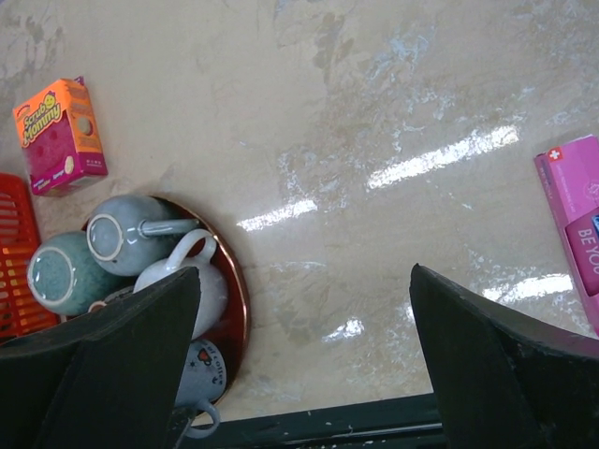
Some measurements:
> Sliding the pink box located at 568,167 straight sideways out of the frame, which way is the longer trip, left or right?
left
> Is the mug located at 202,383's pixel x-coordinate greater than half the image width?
no
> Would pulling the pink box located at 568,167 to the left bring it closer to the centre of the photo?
yes
